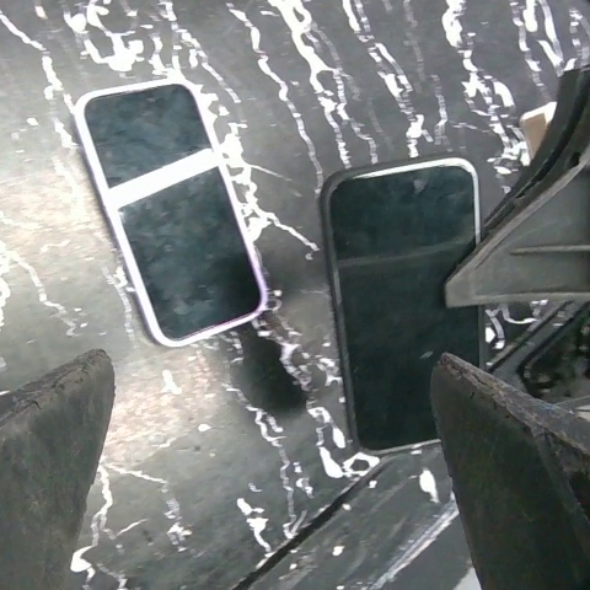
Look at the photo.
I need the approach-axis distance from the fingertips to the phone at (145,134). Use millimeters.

187 millimeters.

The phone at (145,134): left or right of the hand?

Left.

